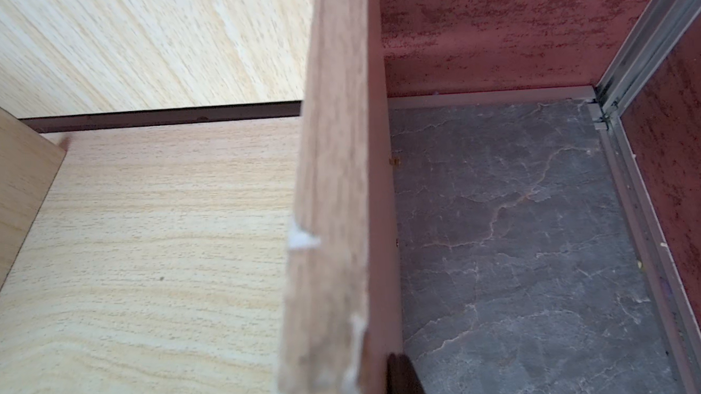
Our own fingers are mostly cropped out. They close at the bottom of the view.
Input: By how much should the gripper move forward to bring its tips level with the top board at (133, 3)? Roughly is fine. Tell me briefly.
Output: Roughly 8cm ahead of the tips.
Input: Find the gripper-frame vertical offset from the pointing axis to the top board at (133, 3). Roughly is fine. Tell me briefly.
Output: It's 8cm up.
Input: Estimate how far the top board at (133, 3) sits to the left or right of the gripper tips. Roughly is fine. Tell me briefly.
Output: Best guess: 8cm to the left.
